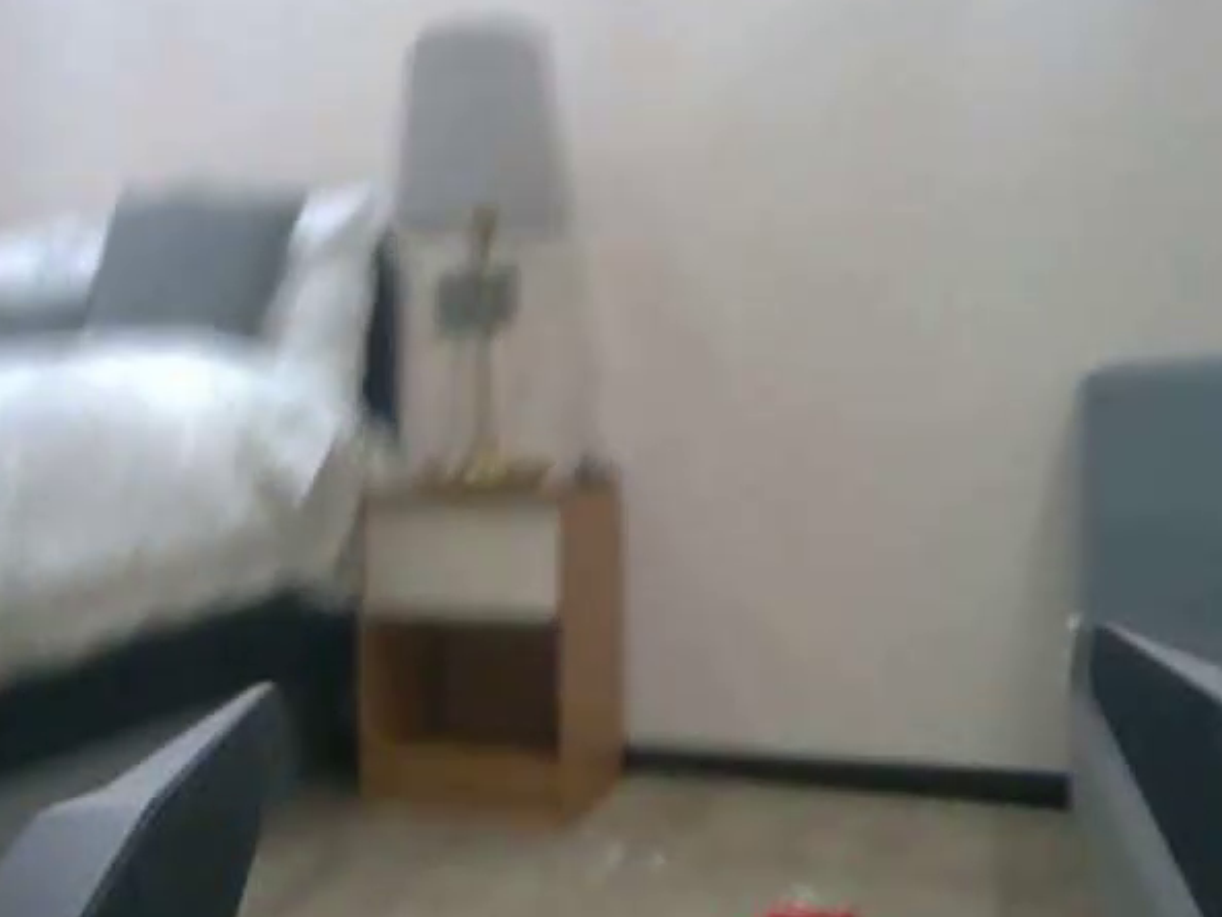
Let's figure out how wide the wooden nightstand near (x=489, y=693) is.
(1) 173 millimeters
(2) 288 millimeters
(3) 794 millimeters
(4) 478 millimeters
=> (4) 478 millimeters
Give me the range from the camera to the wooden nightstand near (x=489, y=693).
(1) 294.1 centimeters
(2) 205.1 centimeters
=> (2) 205.1 centimeters
